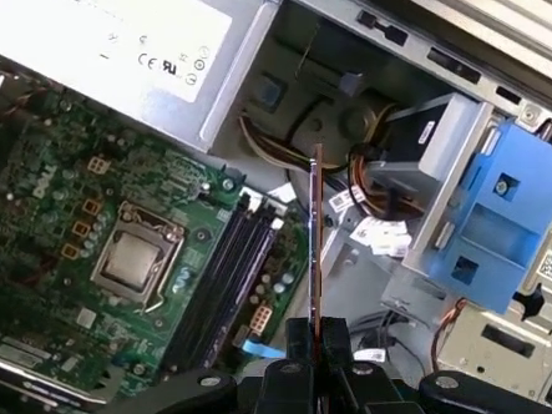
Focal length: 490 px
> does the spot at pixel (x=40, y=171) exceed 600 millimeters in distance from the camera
No
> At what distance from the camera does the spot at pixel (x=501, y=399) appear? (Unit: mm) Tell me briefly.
Estimated at 103 millimeters.
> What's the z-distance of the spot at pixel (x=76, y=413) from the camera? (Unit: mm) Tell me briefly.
Approximately 378 millimeters.
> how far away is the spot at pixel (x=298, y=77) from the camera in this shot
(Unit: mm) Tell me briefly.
378 millimeters.
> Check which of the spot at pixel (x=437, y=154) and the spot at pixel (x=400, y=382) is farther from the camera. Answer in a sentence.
That would be the spot at pixel (x=437, y=154).
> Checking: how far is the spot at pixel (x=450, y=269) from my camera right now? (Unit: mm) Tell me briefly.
Close to 228 millimeters.
